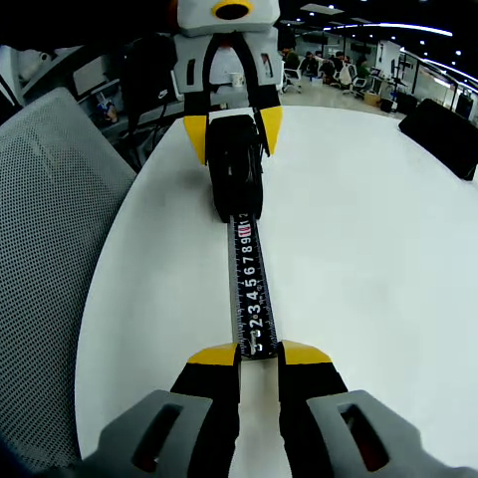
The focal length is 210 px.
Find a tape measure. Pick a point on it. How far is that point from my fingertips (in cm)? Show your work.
Where the fingertips would meet: at (259, 342), depth ≈ 12.5 cm
Tape measure: at (252, 306), depth ≈ 13.6 cm
Ahead = object depth - fingertip depth = 13.6 - 12.5 = 1.1 cm
Right of the fingertips ≈ -0.5 cm
Down from the fingertips ≈ -2.2 cm
Distance = √(ahead² + right² + down²) = √(1.1² + (-0.5)² + (-2.2)²) = 2.5 cm
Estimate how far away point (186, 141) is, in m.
0.33
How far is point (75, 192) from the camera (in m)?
0.18
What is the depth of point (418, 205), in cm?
20.7
